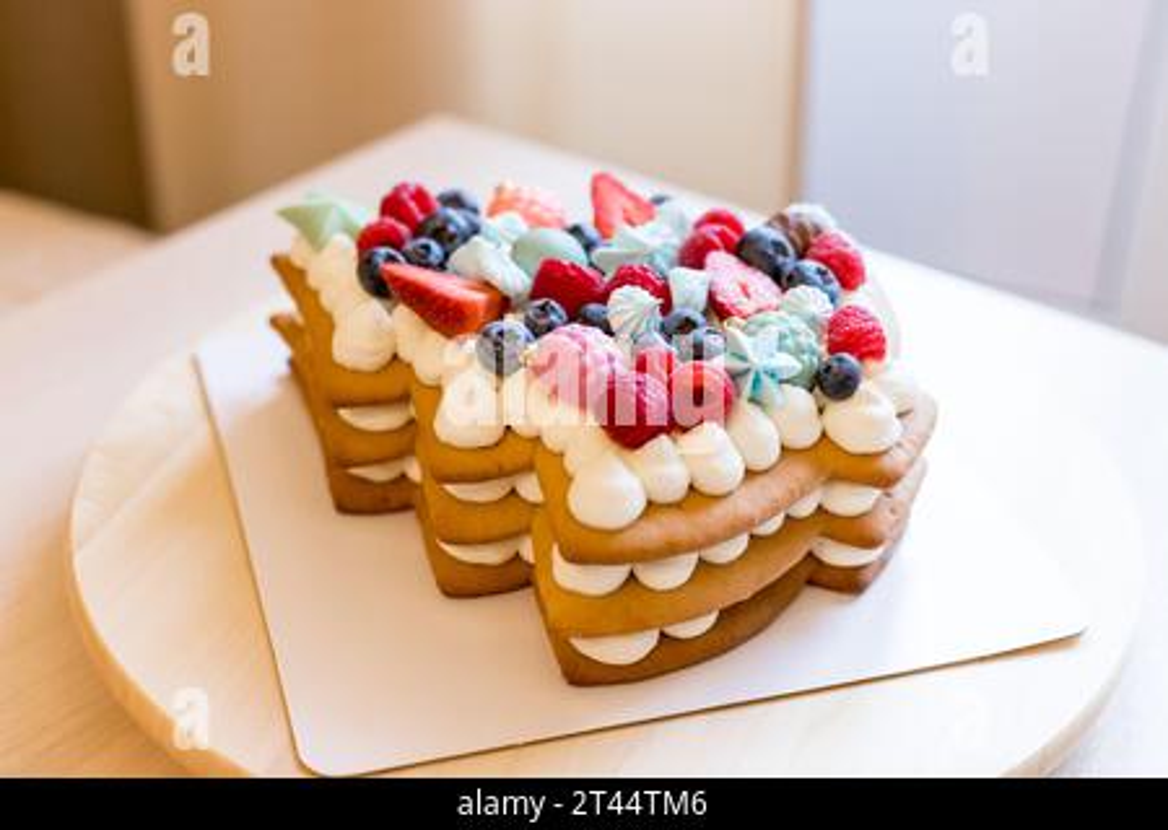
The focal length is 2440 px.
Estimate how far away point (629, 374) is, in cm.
67.3
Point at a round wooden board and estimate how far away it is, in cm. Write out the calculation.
Position in the image: (224, 647)
Endpoints: (76, 584), (1096, 709)
Size in the image = √((1096 - 76)² + (709 - 584)²) = 1028 px
Physical size ≈ 28.6 cm
Distance from the camera = focal length × physical size / size in the image = 2440 × 28.6 / 1028 = 67.9 cm
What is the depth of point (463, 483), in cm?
69.2
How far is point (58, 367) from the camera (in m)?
0.86
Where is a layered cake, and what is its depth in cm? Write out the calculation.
Position in the image: (611, 408)
Endpoints: (279, 315), (912, 496)
Size in the image = √((912 - 279)² + (496 - 315)²) = 658 px
Physical size ≈ 18.9 cm
Distance from the camera = focal length × physical size / size in the image = 2440 × 18.9 / 658 = 70.1 cm
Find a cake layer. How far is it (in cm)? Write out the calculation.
Position in the image: (728, 509)
Endpoints: (556, 540), (920, 452)
Size in the image = √((920 - 556)² + (540 - 452)²) = 374 px
Physical size ≈ 10.2 cm
Distance from the camera = focal length × physical size / size in the image = 2440 × 10.2 / 374 = 66.5 cm
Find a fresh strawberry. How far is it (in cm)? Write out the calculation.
Position in the image: (445, 296)
Endpoints: (382, 276), (497, 317)
Size in the image = √((497 - 382)² + (317 - 276)²) = 122 px
Physical size ≈ 3.6 cm
Distance from the camera = focal length × physical size / size in the image = 2440 × 3.6 / 122 = 72.0 cm
